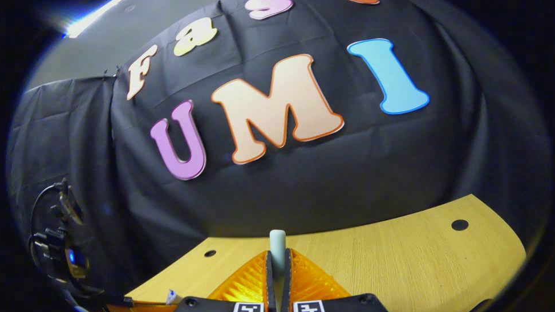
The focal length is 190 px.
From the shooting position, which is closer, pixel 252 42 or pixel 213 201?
pixel 252 42

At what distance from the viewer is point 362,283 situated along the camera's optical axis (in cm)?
26.1

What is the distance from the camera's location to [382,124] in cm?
46.6

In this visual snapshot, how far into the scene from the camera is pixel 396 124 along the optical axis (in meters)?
0.45

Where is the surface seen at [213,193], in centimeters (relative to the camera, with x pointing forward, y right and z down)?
(67.6, -25.2, 16.4)

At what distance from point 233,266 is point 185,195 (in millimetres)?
409

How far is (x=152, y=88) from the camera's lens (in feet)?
2.25

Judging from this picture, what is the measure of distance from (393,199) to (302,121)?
40.1 centimetres

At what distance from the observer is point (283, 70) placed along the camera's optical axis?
1.774 feet

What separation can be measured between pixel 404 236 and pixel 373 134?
1.115ft

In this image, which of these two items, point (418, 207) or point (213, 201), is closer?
point (418, 207)

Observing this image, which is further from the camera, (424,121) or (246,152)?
(246,152)

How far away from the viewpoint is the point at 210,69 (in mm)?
599

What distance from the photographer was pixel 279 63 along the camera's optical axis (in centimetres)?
54.1

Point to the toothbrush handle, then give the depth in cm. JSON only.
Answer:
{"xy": [278, 242], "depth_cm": 12.6}

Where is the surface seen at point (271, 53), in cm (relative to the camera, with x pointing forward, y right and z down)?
(54.3, -2.3, -40.6)

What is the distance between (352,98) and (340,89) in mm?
50

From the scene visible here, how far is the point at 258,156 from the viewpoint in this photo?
60.7cm

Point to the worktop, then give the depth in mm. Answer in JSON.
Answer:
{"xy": [416, 265], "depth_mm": 233}
